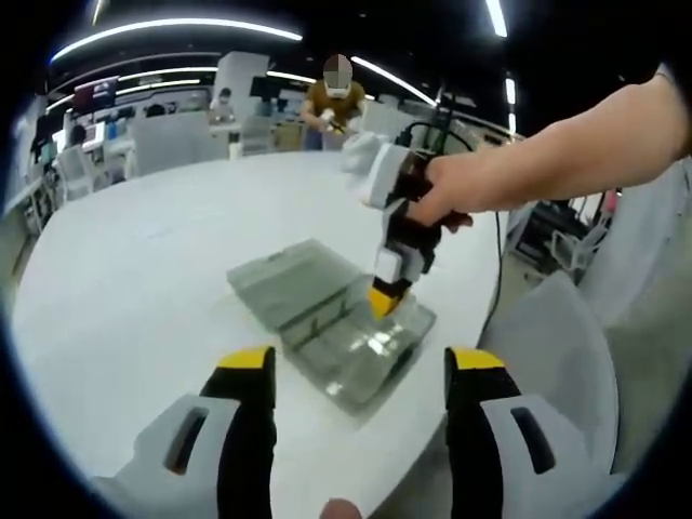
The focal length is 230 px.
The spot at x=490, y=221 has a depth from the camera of 88.0 centimeters.
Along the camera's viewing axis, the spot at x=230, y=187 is 62.4 centimeters out.
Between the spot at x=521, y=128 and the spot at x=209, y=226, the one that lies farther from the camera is the spot at x=521, y=128.
